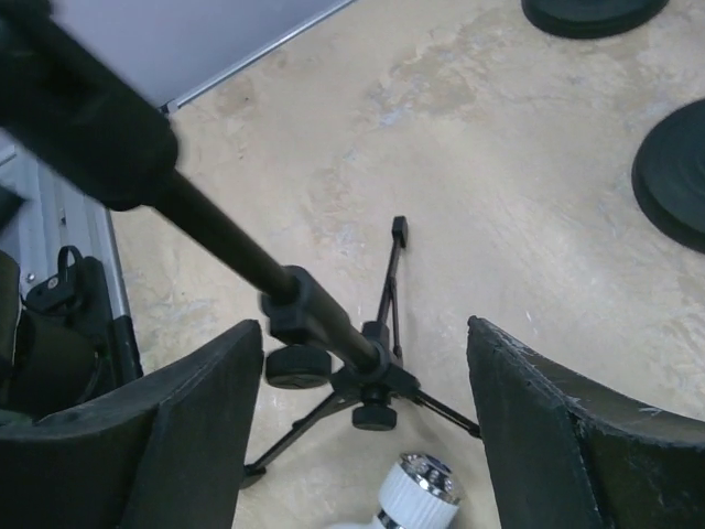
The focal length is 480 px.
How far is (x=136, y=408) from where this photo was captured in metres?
0.08

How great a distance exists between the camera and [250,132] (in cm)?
42.7

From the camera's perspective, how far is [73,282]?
397 millimetres

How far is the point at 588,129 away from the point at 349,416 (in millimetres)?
248

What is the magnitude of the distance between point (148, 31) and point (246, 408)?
47.6cm

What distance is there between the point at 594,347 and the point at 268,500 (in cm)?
20.8

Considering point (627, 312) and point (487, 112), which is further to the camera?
point (487, 112)

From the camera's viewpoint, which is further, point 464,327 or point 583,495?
point 464,327

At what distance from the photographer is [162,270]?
0.39 m

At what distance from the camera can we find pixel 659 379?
24.4cm

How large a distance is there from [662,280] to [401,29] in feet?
0.99

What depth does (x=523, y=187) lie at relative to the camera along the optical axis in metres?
0.32

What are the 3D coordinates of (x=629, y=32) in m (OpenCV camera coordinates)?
(0.205, -0.171, 0.346)

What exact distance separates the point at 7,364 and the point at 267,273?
0.22 metres

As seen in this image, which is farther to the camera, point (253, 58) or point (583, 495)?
point (253, 58)

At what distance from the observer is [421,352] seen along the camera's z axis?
0.958ft

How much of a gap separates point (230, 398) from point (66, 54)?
74 mm

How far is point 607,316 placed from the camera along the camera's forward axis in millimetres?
266

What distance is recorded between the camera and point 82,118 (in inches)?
2.92

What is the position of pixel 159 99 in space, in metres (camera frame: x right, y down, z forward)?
(-0.209, -0.178, 0.525)

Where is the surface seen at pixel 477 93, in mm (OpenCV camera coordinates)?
(96, -131, 365)

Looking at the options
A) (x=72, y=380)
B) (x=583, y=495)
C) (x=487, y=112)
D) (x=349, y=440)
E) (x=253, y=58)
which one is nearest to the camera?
(x=583, y=495)

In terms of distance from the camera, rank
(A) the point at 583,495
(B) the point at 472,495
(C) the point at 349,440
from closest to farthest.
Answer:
(A) the point at 583,495 < (B) the point at 472,495 < (C) the point at 349,440
